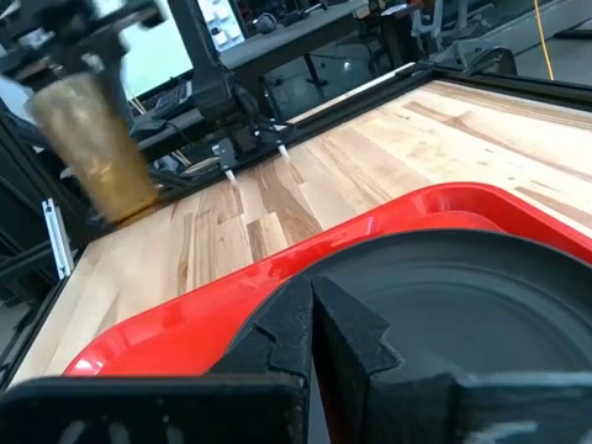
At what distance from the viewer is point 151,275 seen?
1.761ft

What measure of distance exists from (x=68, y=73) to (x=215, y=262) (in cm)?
26.6

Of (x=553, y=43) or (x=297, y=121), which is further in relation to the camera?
(x=553, y=43)

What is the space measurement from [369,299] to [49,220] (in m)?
0.62

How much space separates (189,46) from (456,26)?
3123 mm

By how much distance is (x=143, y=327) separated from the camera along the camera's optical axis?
1.370 ft

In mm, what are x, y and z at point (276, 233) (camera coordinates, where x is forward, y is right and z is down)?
(501, -25, 15)

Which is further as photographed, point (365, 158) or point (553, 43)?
point (553, 43)

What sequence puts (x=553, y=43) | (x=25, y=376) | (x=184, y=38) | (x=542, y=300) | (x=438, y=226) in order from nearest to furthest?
1. (x=542, y=300)
2. (x=438, y=226)
3. (x=25, y=376)
4. (x=184, y=38)
5. (x=553, y=43)

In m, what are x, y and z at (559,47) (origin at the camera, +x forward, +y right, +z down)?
(2.993, 1.903, -1.266)

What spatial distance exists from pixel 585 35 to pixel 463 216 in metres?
3.49

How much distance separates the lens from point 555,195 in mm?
369

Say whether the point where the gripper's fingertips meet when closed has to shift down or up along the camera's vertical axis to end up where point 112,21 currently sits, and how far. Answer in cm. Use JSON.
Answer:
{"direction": "up", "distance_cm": 22.6}

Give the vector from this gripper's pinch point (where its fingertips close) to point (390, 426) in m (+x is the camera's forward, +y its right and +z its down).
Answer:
(-0.057, 0.008, 0.008)

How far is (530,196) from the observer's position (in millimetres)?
380

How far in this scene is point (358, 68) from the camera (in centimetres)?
356.1

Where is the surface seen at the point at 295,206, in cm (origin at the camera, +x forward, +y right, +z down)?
(54.4, -0.2, -2.1)

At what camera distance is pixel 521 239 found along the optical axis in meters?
0.28

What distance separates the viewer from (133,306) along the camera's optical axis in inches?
19.04

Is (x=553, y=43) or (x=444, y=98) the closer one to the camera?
(x=444, y=98)

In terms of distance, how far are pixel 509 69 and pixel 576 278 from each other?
1.697 feet

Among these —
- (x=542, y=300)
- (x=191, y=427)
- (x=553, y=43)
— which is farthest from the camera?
(x=553, y=43)

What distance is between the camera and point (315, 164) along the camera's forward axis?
0.64 metres

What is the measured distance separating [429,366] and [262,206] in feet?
1.73

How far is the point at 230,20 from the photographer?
9.698 feet

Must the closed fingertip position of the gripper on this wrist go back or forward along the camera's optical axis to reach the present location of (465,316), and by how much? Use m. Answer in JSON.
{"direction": "forward", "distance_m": 0.177}

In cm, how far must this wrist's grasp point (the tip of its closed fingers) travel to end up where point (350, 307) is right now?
2.6
